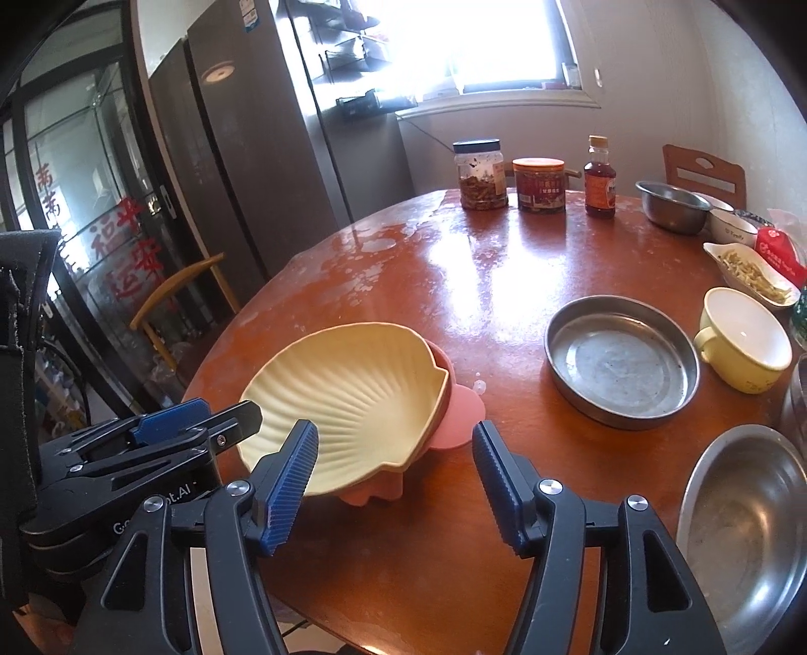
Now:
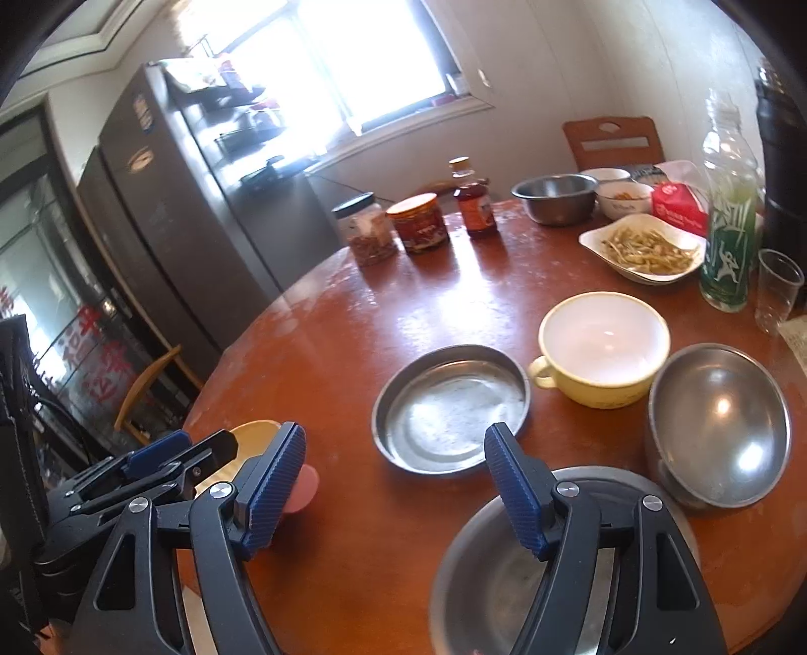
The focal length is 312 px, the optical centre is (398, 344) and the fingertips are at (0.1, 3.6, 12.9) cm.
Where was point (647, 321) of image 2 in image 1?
[769, 330]
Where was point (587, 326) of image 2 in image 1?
[727, 318]
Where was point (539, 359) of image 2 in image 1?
[708, 328]
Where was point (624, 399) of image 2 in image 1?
[764, 384]
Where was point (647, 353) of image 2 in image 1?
[771, 356]
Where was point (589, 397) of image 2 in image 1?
[743, 376]
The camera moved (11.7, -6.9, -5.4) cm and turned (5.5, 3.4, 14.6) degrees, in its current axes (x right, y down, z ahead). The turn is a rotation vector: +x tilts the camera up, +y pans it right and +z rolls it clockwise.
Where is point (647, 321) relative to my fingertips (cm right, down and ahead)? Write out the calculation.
In image 1: (769, 330)
Lens distortion: too large to triangulate
Depth: about 20.0 cm
Right of the camera: about 21.0 cm
Down from the camera: about -1.9 cm
Offset = (right, down, depth) - fingertips = (21.0, -1.9, 20.0) - (0.1, 3.6, 12.9) = (20.9, -5.5, 7.1) cm
Is that point where the fingertips would close? no
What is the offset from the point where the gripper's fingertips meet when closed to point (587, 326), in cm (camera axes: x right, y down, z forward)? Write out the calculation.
In image 1: (727, 318)
Lens distortion: too large to triangulate
Depth: about 24.2 cm
Right of the camera: about 16.9 cm
Down from the camera: about -1.7 cm
Offset = (right, down, depth) - fingertips = (16.9, -1.7, 24.2) - (0.1, 3.6, 12.9) = (16.8, -5.3, 11.3) cm
Is that point where the fingertips would close? no
